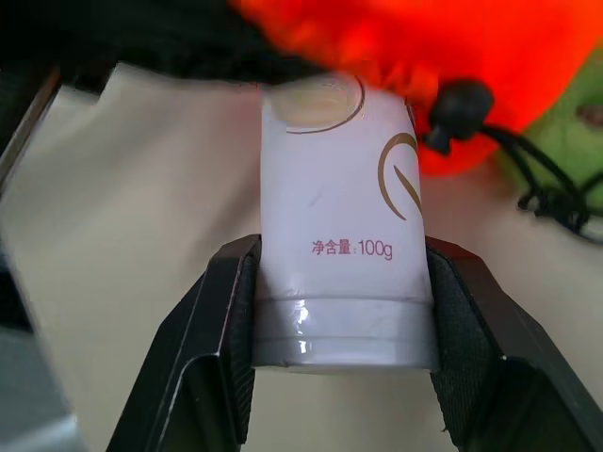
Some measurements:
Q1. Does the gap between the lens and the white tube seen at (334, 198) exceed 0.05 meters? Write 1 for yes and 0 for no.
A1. 1

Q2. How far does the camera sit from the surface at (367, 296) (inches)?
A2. About 2.8 inches

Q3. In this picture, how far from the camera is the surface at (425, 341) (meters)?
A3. About 0.073 meters

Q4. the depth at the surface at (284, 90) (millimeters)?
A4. About 95 millimeters

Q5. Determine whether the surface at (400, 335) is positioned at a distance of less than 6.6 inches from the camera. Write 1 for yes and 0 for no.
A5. 1

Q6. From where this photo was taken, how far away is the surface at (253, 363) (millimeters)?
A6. About 76 millimeters

